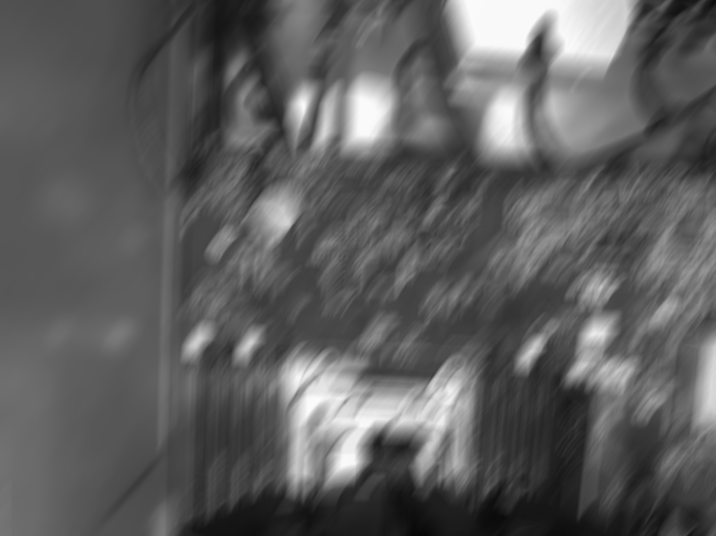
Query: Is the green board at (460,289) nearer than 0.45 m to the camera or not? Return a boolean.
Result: True
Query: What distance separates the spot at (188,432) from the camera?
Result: 0.211 m
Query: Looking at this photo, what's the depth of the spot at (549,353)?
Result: 0.192 m
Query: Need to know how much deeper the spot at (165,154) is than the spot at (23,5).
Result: 0.084 m
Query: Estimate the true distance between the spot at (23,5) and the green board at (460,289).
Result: 0.173 m
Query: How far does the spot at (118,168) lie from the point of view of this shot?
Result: 0.152 m
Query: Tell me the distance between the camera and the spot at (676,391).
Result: 0.213 m
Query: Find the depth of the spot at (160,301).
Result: 0.194 m
